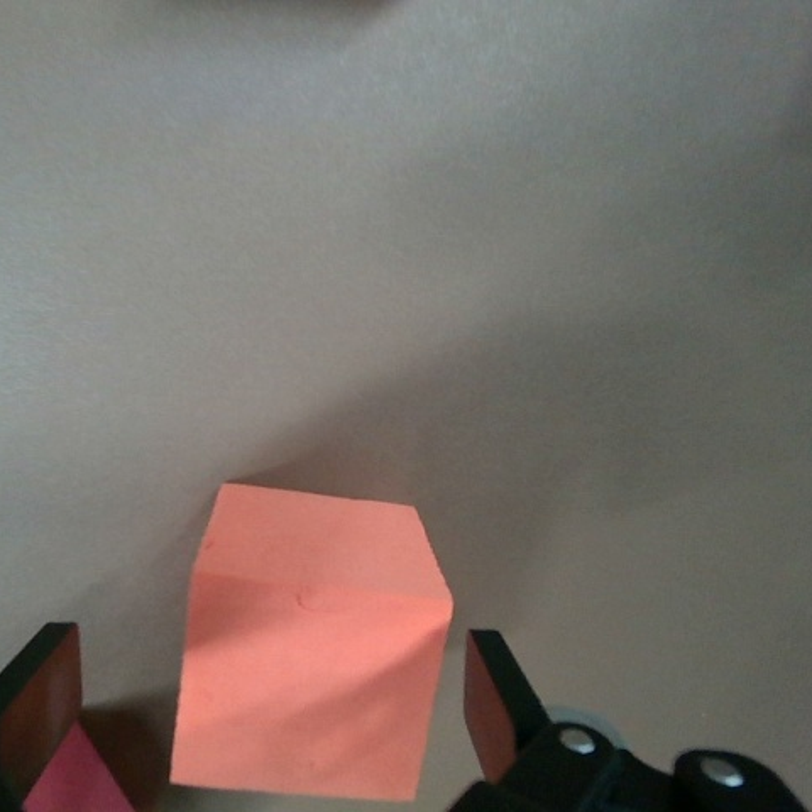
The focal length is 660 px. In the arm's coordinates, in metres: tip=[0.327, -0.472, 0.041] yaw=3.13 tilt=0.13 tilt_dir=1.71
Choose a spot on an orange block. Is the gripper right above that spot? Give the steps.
Orange block: at (310, 662)
Spot straight below the gripper: (273, 661)
Error right in the image ≈ 0.010 m
Error up in the image ≈ 0.007 m
Image right, in the arm's axes = (cos(yaw), sin(yaw)) = (cos(3.13), sin(3.13)) = (-1.000, 0.012)
Image up, in the arm's axes = (-sin(yaw), cos(yaw)) = (-0.012, -1.000)
Move = error right * image right + error up * image up = 0.010 * (-1.000, 0.012) + 0.007 * (-0.012, -1.000) = (-0.010, -0.007) m
Goal = tip + move = (0.327, -0.472) + (-0.010, -0.007) = (0.317, -0.479) m
Distance to move = sqrt((-0.010)^2 + (-0.007)^2) = 0.012 m
Lined up (within 0.02 m)? 0.012 < 0.02, so yes
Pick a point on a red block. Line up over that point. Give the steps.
Red block: at (73, 780)
Spot straight below the gripper: (273, 661)
Error right in the image ≈ -0.067 m
Error up in the image ≈ -0.063 m
Image right, in the arm's axes = (cos(yaw), sin(yaw)) = (cos(3.13), sin(3.13)) = (-1.000, 0.012)
Image up, in the arm's axes = (-sin(yaw), cos(yaw)) = (-0.012, -1.000)
Move = error right * image right + error up * image up = -0.067 * (-1.000, 0.012) + (-0.063) * (-0.012, -1.000) = (0.068, 0.062) m
Goal = tip + move = (0.327, -0.472) + (0.068, 0.062) = (0.395, -0.410) m
Distance to move = sqrt(0.068^2 + 0.062^2) = 0.092 m
Lined up before the move (within 0.02 m)? 0.092 >= 0.02, so no
